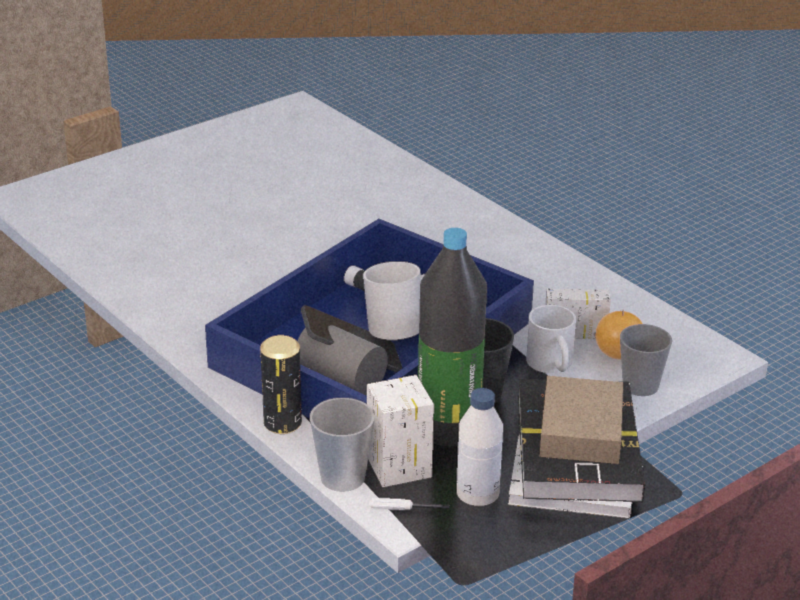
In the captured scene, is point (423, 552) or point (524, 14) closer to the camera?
point (423, 552)

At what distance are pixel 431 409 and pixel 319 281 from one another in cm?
47.0

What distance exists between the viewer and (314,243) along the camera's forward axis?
264.5cm

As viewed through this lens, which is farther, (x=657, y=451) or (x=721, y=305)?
(x=721, y=305)

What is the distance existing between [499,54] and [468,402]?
3.593 metres

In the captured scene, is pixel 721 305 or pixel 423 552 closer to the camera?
pixel 423 552

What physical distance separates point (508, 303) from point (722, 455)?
4.883 feet

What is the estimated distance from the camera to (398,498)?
2.093 m

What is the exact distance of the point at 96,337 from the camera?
13.194 ft

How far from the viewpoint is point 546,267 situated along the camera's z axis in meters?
2.589

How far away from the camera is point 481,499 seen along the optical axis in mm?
2077

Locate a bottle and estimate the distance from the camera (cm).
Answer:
(480, 450), 203.4 cm

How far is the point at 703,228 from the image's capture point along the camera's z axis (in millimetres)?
4582

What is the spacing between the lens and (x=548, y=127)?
5119 millimetres

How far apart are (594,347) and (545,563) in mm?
1094

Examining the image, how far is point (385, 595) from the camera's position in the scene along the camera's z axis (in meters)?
3.289

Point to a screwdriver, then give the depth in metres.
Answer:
(401, 504), 2.066 metres

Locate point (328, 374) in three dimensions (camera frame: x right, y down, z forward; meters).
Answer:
(-0.101, 0.106, 2.270)

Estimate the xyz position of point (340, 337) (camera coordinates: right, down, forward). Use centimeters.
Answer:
(-8.4, 5.3, 227.2)
